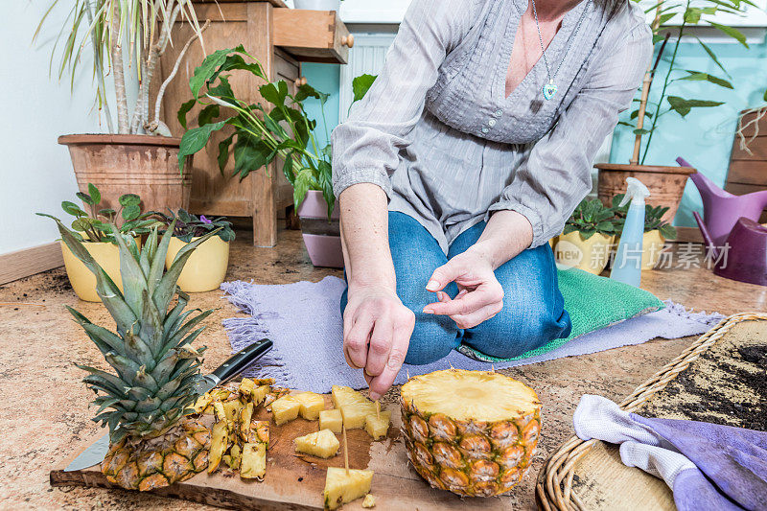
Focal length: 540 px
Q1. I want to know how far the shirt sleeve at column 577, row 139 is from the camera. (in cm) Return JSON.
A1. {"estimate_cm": 76.0}

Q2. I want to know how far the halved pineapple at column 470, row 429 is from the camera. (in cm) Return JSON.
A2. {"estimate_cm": 43.0}

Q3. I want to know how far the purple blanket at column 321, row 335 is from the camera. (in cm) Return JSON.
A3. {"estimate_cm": 84.5}

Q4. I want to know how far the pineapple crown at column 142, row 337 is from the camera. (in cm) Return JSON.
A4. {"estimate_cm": 43.1}

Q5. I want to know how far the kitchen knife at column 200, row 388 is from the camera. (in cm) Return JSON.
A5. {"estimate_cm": 55.0}

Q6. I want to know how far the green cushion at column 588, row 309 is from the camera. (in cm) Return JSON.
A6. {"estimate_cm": 93.7}

